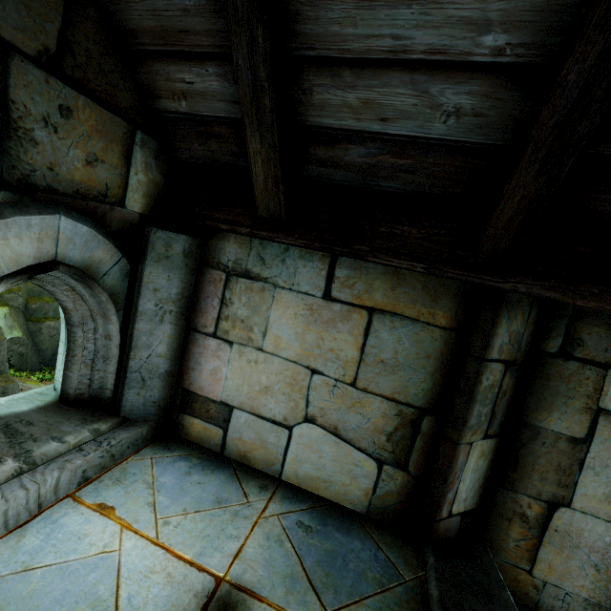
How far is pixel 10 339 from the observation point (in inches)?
826

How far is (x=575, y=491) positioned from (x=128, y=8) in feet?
11.2

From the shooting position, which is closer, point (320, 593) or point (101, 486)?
point (320, 593)

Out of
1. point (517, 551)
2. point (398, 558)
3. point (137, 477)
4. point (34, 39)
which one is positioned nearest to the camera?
point (34, 39)

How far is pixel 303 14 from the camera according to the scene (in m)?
1.20

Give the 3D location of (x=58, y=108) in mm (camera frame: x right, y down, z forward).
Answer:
(-1108, -885, 1372)

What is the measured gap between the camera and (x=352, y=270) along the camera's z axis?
179 cm

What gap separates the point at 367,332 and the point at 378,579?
1191 millimetres

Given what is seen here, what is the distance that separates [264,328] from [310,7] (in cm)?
155

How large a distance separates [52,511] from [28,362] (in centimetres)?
2828

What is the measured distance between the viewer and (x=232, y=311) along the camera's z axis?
2023mm

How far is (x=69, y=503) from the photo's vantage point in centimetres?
148

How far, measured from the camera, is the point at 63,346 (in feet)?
6.60

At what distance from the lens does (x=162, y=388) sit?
203 cm

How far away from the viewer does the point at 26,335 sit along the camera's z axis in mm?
22219

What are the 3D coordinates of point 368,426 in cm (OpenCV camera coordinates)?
(38, 71, 181)

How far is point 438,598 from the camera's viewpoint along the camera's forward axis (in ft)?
4.57

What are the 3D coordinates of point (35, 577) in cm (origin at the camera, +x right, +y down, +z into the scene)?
(-102, 102, 115)

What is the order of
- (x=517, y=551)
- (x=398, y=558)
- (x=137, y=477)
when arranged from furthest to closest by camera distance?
(x=517, y=551), (x=137, y=477), (x=398, y=558)

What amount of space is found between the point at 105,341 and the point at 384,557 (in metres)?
2.00

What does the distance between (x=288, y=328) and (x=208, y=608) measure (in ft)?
4.23

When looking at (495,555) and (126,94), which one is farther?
(495,555)

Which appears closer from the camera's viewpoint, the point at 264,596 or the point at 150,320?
the point at 264,596
